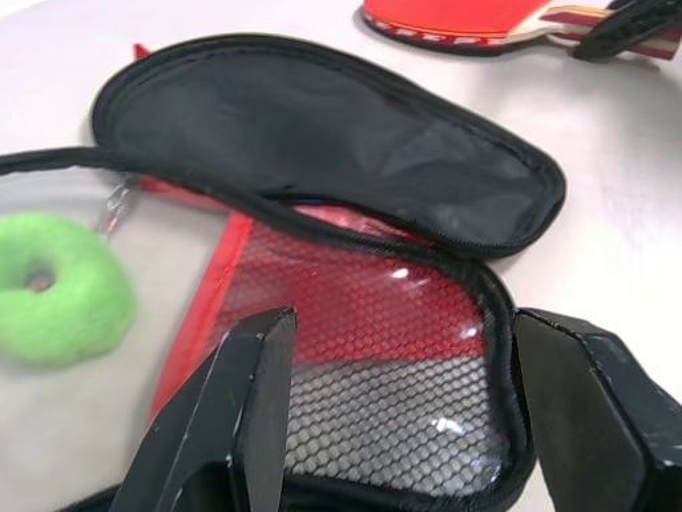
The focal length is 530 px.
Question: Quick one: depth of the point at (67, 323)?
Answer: 0.175 metres

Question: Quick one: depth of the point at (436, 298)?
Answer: 0.202 metres

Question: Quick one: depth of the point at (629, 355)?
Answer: 0.074 metres

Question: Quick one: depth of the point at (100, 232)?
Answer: 0.228 metres

